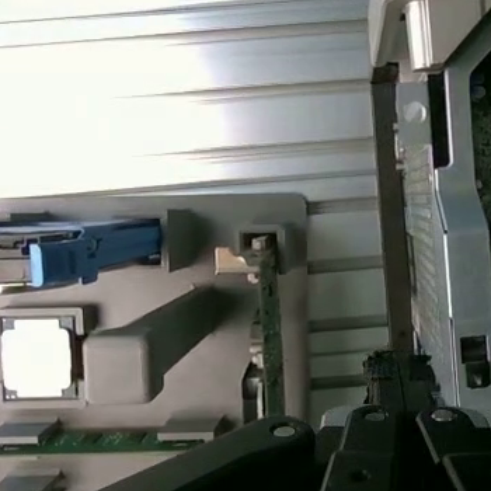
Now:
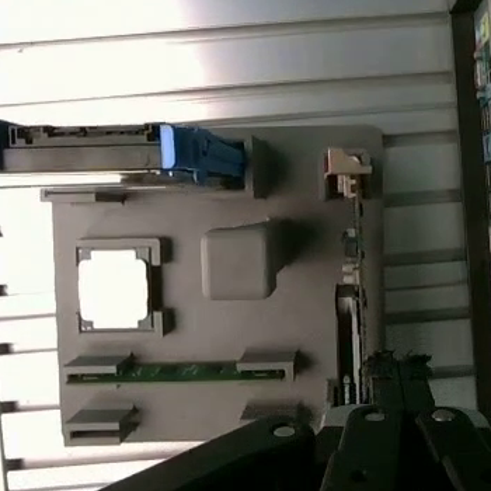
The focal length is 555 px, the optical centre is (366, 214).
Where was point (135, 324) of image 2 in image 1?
[59, 393]
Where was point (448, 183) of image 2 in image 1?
[373, 249]
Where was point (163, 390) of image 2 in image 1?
[90, 456]
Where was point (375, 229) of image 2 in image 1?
[296, 298]
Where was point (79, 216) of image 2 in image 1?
hidden
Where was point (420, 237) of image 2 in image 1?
[345, 304]
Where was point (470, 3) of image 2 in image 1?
[389, 76]
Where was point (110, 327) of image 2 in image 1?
[34, 396]
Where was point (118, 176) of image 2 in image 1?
out of view
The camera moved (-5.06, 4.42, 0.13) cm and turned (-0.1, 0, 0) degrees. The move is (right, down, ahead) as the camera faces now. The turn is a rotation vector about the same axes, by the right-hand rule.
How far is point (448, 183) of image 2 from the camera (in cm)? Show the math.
In image 1: (373, 249)
Lens distortion: small
Without the rotation = (373, 249) rotated by (0.1, 0, 0) degrees = (373, 248)
Shift in x = 373 - 448 = -75 px
Pixels from centre = 373 - 366 = 7 px
Depth = (focal length * move right - pixels from centre * move ahead) / shift = (555 * (-5.06) - 7 * 0.13) / (-75) = (-2808.3 - 0.91) / (-75) = -2809.21 / (-75) = 37.5 cm
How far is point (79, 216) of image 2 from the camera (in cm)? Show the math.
In image 1: hidden, so can't triangulate
Estimated depth ~ 36.3 cm
